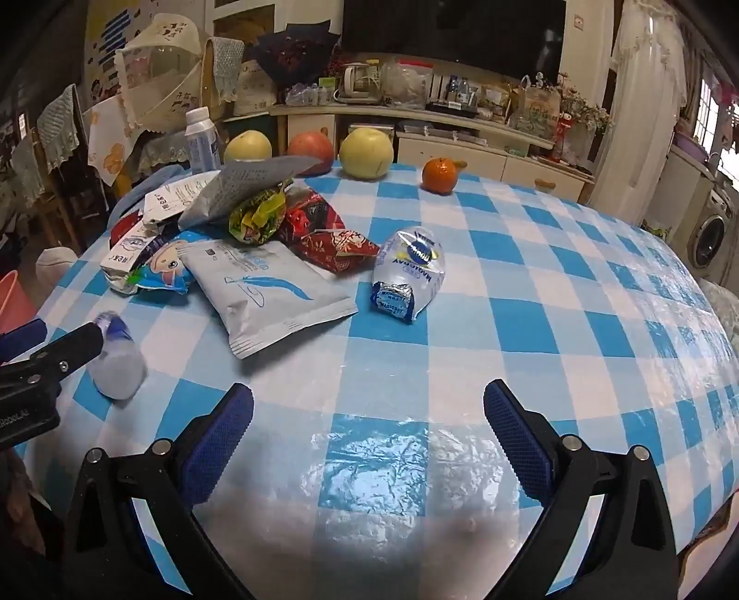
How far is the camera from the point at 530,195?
0.415 meters

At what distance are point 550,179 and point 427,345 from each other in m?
1.563

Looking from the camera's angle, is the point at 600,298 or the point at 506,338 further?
the point at 600,298

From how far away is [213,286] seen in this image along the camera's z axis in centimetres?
17.3

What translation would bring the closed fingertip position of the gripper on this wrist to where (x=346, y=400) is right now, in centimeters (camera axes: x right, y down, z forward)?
(-1.6, 2.0, 3.4)

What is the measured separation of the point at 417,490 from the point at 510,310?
163mm

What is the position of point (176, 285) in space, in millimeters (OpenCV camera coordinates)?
(-164, -17, 198)

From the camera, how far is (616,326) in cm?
21.5

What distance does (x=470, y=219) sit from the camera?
0.326 meters

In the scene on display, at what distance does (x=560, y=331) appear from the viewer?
0.681 ft

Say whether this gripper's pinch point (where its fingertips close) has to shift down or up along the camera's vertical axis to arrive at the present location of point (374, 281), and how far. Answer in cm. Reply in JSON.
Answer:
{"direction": "up", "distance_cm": 5.4}

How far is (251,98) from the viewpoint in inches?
44.80

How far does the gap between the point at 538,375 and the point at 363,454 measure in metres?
0.136

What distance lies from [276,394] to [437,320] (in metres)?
0.126

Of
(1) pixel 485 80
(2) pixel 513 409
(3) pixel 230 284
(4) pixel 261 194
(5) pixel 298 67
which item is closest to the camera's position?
(2) pixel 513 409

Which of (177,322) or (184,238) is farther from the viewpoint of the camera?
(184,238)

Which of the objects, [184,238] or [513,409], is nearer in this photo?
[513,409]

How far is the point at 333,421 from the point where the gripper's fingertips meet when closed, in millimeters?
45

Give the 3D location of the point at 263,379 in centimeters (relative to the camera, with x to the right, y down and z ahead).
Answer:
(-6.9, 4.7, 16.8)

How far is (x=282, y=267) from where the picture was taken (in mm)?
205

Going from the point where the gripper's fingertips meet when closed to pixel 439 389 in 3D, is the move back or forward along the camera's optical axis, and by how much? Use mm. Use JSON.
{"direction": "forward", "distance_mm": 41}

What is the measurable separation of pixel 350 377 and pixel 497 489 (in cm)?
11.5

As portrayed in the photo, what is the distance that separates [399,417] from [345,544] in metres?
0.081

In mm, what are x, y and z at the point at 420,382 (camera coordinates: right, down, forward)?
(31, 49, 174)

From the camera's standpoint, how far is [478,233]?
0.305 m

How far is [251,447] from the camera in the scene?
0.445ft

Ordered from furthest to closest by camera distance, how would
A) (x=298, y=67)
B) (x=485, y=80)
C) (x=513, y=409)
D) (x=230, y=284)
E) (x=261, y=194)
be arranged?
(x=485, y=80), (x=298, y=67), (x=261, y=194), (x=230, y=284), (x=513, y=409)
